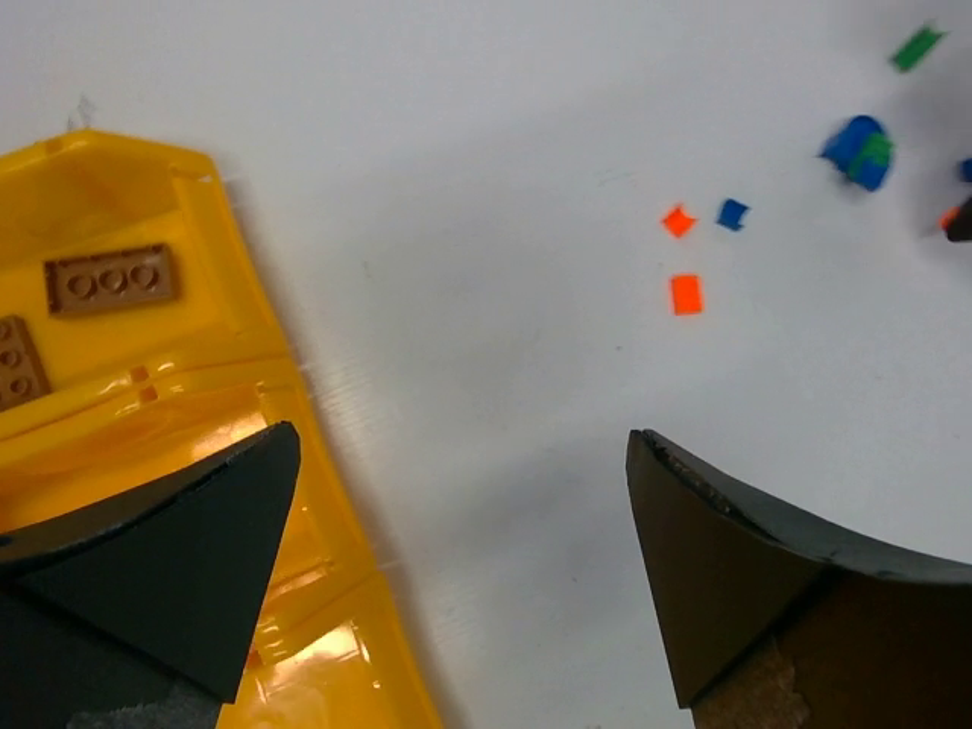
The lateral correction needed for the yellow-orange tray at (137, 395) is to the left.
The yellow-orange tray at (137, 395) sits 0.253 m from the camera.
